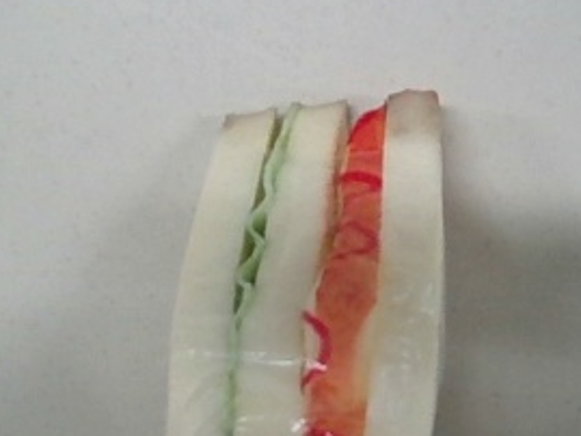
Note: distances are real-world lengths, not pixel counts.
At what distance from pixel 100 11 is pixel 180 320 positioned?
90 mm

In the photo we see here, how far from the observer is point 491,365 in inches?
7.87

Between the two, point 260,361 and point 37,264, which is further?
point 37,264

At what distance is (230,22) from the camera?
0.20 metres

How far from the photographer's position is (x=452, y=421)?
0.20m

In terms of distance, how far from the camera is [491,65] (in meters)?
0.19

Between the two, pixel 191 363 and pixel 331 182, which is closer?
pixel 191 363

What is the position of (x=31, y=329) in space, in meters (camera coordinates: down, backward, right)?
(0.029, -0.216, -0.066)

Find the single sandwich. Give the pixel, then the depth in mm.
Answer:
(307, 383), 132 mm

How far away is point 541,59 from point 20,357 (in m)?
0.15

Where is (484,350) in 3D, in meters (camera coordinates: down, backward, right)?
(0.032, -0.200, 0.048)

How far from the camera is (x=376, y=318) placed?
5.43 inches

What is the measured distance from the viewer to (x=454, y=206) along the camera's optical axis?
195 mm

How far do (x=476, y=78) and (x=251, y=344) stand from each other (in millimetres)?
89

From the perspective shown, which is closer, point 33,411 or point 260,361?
point 260,361

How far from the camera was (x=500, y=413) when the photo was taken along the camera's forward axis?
20.2 centimetres

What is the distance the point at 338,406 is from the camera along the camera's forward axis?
130mm

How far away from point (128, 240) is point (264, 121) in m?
0.05
